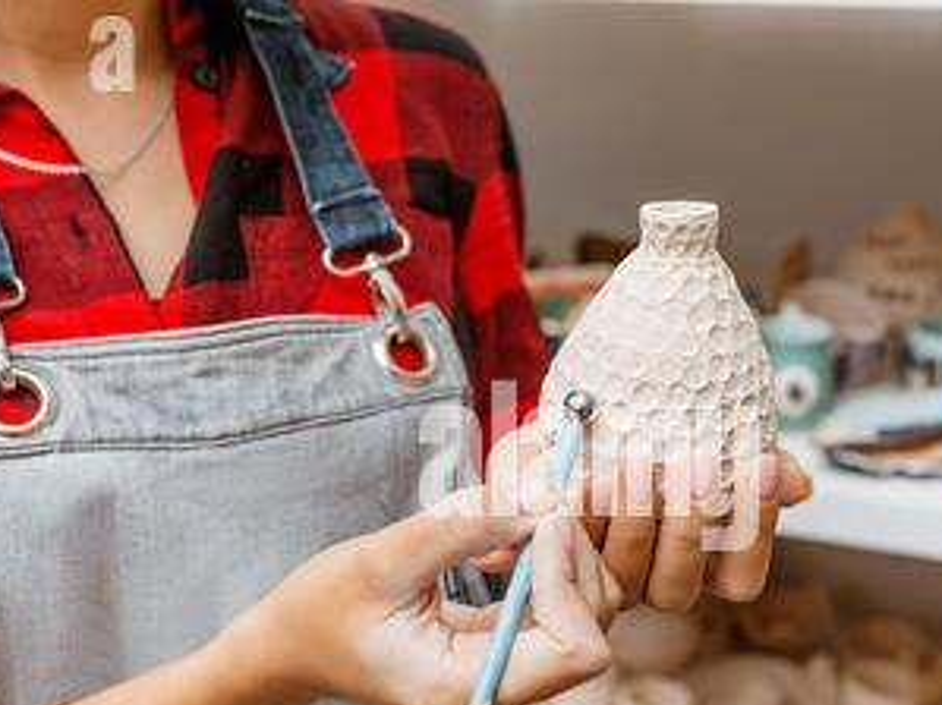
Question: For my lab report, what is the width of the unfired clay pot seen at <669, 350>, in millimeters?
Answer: Roughly 88 mm.

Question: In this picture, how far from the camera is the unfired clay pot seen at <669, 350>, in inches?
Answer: Maybe 37.8 in.

